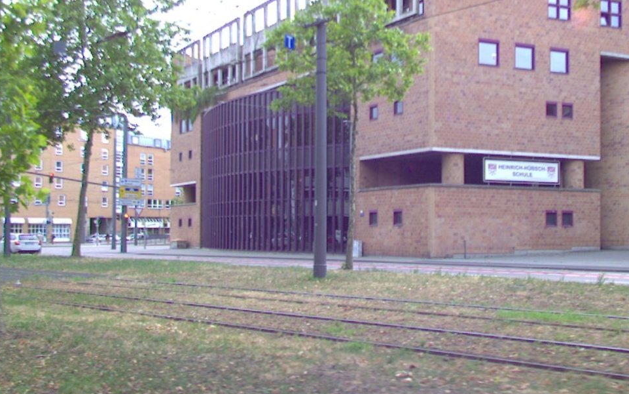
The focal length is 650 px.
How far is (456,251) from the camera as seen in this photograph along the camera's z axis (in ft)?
123

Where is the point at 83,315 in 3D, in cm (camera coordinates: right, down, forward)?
(-393, 196, 1139)

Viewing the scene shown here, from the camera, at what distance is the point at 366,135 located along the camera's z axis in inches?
1660

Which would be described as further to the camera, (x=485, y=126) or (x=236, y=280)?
(x=485, y=126)

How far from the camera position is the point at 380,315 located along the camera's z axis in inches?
442

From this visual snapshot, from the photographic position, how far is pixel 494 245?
3820 centimetres

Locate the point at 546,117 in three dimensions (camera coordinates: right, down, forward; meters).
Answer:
(14.32, -4.75, 39.64)

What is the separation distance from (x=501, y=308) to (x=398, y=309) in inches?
75.5

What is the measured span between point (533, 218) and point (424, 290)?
1030 inches

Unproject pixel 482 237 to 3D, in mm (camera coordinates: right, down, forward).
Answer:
(9919, 2319, 37993)

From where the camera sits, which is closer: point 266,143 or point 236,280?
point 236,280

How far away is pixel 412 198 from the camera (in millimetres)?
38366

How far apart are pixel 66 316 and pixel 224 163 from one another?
42.4 m

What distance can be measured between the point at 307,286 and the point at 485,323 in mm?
7704

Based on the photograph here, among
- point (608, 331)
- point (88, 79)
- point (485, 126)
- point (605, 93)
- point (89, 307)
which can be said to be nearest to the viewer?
point (608, 331)

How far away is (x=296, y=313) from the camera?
11665 millimetres

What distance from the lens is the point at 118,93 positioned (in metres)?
33.7

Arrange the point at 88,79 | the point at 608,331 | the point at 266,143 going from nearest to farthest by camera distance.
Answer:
the point at 608,331 → the point at 88,79 → the point at 266,143

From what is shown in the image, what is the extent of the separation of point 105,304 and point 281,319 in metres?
4.29

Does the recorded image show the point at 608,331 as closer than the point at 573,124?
Yes

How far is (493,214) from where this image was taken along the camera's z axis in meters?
38.3

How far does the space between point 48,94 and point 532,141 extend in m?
27.3

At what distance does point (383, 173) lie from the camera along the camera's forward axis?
143 ft
